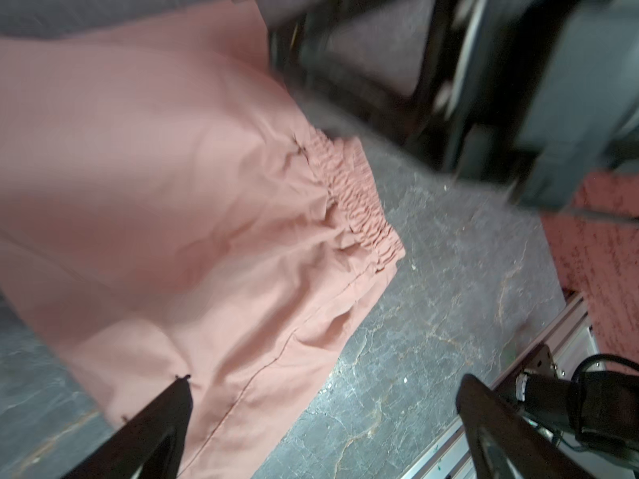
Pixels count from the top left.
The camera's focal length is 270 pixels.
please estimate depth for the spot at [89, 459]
6cm.
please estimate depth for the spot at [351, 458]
27cm.
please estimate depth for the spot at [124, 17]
23cm.
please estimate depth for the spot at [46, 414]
17cm.
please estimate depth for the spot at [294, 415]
22cm.
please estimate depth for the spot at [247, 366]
19cm.
